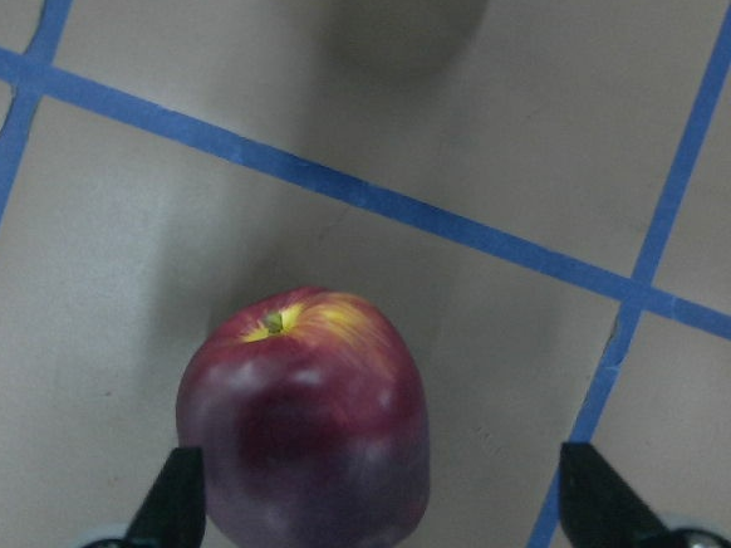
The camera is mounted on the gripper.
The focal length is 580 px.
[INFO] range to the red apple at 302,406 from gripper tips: 0.026 m
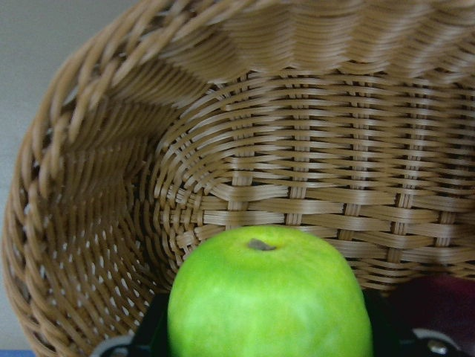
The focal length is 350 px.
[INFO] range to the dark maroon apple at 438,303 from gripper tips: 0.097 m
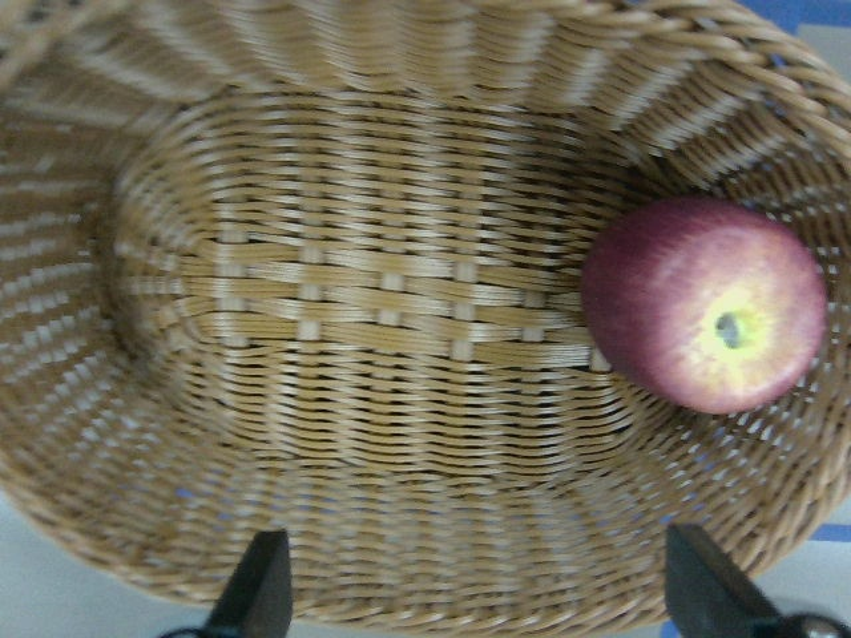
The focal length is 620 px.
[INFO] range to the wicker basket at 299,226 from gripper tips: 0.149 m
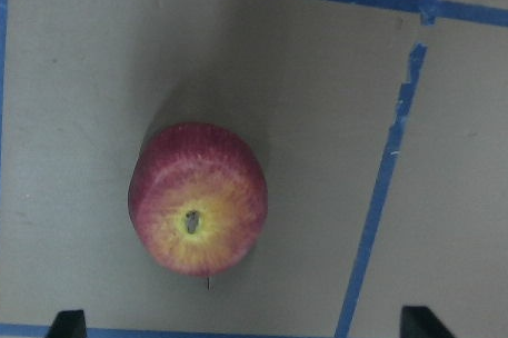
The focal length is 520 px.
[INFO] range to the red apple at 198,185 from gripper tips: 0.096 m
